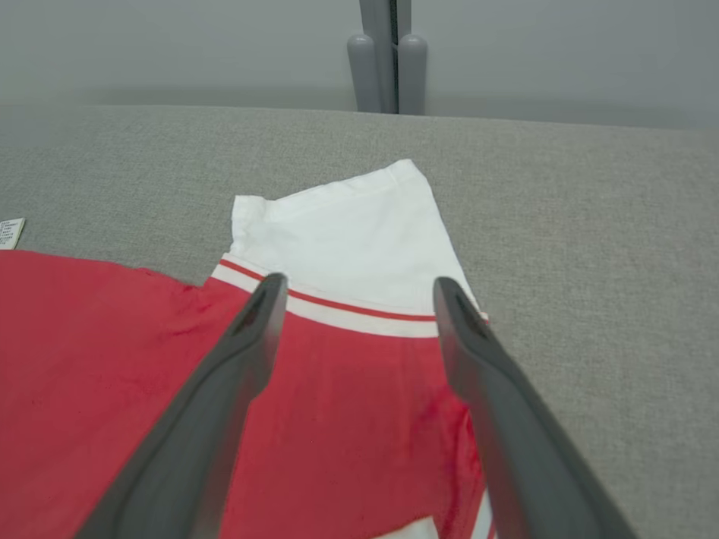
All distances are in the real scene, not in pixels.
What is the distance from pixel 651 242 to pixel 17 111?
0.555 metres

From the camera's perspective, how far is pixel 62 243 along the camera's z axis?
10.32 inches

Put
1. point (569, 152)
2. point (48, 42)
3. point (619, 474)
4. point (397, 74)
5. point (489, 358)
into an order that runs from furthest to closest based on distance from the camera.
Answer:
point (48, 42), point (397, 74), point (569, 152), point (619, 474), point (489, 358)

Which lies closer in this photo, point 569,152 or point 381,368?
point 381,368

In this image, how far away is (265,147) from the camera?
0.924ft

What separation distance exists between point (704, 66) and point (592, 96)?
0.397 feet

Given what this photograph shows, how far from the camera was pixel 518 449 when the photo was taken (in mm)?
63

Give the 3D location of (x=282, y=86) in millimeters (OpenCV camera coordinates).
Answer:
(-124, -297, 594)

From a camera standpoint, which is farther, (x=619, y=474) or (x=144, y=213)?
(x=144, y=213)

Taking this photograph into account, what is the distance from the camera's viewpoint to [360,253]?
0.749 feet

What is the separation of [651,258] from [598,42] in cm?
36.0

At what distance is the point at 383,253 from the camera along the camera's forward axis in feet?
0.743

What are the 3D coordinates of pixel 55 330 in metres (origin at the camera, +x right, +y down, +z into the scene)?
(-0.189, 0.038, 0.227)

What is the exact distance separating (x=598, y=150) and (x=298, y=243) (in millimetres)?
216

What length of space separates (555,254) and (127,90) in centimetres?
78.6

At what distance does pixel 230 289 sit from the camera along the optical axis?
22.2cm

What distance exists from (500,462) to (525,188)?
21.1cm

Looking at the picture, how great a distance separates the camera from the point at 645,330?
0.631 ft

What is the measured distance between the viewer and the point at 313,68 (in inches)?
21.74

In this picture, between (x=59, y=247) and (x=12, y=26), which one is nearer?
(x=59, y=247)

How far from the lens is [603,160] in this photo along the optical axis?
0.246 meters

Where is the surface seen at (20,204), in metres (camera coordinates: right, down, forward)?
(-0.269, -0.052, 0.287)

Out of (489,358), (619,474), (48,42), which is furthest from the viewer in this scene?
(48,42)
